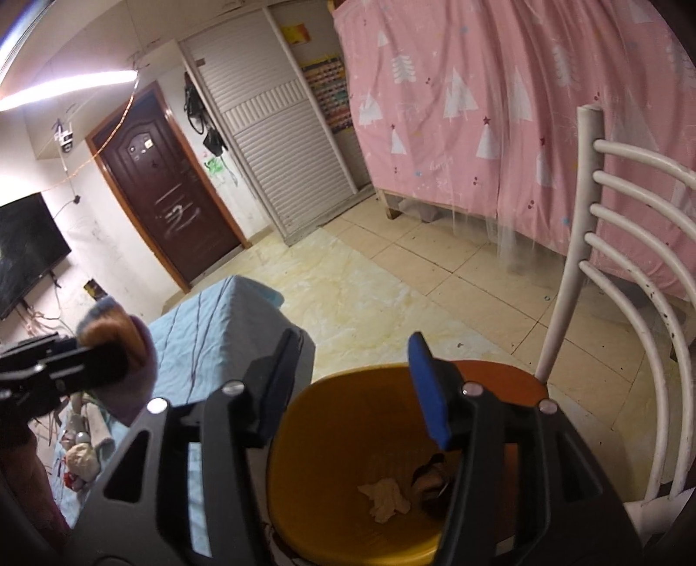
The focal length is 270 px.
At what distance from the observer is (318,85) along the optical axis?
70.73 inches

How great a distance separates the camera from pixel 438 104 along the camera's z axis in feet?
3.266

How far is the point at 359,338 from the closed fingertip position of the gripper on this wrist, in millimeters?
1087

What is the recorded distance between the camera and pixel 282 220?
83.01 inches

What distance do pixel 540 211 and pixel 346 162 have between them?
1.758 meters

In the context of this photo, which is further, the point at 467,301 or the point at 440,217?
the point at 440,217

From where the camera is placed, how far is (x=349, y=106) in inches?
78.31

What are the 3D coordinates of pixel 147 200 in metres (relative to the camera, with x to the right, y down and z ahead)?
(-2.022, -0.734, 1.996)

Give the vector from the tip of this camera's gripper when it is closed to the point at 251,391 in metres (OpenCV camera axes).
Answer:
(-0.033, 0.001, -0.054)

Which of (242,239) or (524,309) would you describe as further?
(242,239)

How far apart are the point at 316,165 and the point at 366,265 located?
1020 mm

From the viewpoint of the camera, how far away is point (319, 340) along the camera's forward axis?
127.3 centimetres

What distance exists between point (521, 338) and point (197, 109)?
7.874ft

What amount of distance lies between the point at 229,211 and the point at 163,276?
0.997 meters

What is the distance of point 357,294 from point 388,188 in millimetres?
701

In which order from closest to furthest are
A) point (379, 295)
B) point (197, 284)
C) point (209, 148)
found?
1. point (379, 295)
2. point (209, 148)
3. point (197, 284)

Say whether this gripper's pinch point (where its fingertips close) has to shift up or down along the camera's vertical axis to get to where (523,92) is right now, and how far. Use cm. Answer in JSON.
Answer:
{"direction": "up", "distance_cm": 66.4}

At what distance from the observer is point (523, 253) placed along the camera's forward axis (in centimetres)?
97.0

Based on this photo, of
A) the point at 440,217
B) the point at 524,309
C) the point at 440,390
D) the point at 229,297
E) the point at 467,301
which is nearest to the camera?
the point at 440,390

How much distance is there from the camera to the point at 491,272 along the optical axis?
114.6 centimetres

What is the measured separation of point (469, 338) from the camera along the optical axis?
955 millimetres

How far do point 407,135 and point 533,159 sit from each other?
2.297 feet

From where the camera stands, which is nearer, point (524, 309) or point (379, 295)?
point (524, 309)

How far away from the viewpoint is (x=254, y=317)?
331mm

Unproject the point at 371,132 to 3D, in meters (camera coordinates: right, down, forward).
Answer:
(0.113, -0.850, 1.442)

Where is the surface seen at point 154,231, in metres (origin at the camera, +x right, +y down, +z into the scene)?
(-1.986, -0.428, 2.133)

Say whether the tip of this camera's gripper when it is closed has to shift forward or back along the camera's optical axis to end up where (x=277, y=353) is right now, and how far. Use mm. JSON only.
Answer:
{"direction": "back", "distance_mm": 32}
